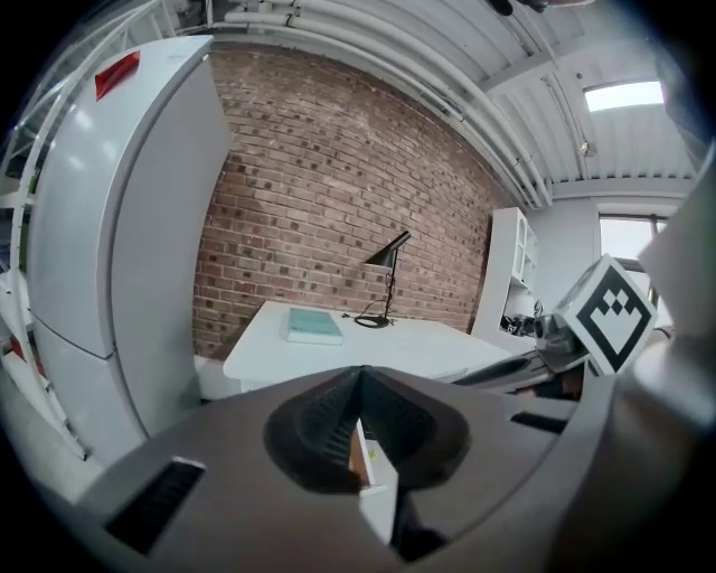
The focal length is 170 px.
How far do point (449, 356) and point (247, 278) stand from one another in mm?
950

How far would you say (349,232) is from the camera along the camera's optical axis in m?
0.900

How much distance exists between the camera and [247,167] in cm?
64.1

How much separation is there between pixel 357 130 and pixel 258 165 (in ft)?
2.020

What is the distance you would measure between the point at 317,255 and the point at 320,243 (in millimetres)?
66

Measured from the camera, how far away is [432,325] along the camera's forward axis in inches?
42.42

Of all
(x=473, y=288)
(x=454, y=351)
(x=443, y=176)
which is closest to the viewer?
(x=454, y=351)

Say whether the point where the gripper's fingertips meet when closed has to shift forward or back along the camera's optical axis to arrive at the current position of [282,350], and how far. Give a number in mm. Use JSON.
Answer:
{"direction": "forward", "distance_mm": 277}

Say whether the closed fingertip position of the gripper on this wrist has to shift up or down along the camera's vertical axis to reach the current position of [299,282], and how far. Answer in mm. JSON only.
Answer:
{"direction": "up", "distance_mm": 72}

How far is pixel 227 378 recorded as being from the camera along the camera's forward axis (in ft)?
2.386

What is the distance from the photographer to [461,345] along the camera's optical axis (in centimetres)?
74.2

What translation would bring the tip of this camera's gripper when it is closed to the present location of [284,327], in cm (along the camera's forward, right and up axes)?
(41.8, -25.8, -8.4)

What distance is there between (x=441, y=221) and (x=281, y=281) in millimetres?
1162

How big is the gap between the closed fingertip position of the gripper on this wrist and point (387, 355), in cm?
43.7

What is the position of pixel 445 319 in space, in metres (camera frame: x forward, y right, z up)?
(1.326, 0.725, -0.282)

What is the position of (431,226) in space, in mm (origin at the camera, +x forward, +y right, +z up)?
(1120, 510, 427)

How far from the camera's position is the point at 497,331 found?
1224mm

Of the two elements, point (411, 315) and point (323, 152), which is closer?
point (323, 152)

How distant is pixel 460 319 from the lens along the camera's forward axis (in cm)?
141.7

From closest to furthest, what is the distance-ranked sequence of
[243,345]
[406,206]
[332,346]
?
[243,345], [332,346], [406,206]

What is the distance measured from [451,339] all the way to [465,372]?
0.332m

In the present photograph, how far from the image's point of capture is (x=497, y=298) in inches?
50.05

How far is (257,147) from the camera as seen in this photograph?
2.086ft

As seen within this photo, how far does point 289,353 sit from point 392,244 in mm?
651

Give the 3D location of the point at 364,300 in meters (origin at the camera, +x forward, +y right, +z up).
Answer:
(0.994, 0.025, -0.085)

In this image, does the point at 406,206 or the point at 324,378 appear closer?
the point at 324,378
